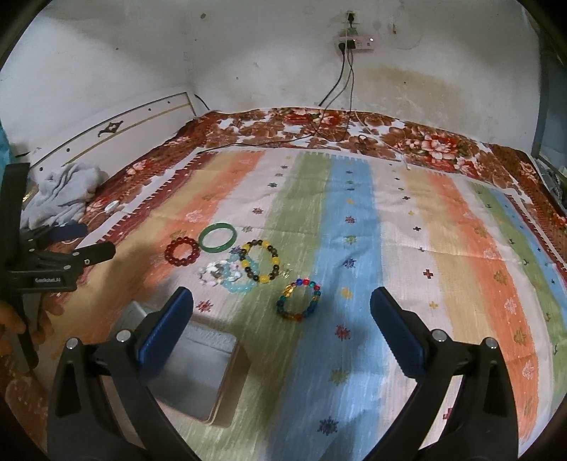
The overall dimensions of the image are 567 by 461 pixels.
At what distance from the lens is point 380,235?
37.0 cm

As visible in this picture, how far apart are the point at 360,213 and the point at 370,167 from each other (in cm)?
26.2

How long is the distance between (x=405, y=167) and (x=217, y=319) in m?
0.691

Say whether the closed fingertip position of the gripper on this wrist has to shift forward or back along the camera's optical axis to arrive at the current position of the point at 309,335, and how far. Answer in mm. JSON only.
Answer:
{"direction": "forward", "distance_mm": 111}

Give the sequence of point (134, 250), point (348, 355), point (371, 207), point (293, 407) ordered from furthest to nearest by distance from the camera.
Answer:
1. point (371, 207)
2. point (134, 250)
3. point (348, 355)
4. point (293, 407)

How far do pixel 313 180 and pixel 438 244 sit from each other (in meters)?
0.337

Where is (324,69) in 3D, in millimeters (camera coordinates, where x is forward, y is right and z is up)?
(840, 198, 781)

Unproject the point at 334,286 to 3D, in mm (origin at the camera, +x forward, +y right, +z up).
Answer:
(297, 72, -81)

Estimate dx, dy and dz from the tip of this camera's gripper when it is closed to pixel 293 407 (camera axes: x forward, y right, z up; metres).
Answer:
(0.038, 0.010, -0.146)

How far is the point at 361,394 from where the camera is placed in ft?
0.563

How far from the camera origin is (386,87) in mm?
791

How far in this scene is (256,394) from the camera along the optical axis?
0.598 ft

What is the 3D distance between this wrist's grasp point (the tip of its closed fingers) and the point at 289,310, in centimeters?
16.0

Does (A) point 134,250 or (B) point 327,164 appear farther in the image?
(B) point 327,164

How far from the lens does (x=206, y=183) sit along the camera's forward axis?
56.0cm

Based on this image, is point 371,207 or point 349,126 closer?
point 371,207

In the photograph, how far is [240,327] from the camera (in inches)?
9.99

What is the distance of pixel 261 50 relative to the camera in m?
0.853

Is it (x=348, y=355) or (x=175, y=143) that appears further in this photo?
(x=175, y=143)

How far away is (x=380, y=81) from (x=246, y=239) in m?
0.978

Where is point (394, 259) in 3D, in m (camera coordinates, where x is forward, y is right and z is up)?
(0.327, 0.186, -0.050)

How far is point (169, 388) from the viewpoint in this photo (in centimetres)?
12.9

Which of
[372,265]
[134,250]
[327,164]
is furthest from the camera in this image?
[327,164]

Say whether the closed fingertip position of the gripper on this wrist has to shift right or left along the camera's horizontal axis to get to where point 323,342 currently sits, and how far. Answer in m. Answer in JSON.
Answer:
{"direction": "right", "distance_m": 0.046}

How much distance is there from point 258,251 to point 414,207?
14.25 inches

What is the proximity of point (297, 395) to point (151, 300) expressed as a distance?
24.2cm

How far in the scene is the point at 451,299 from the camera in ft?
0.824
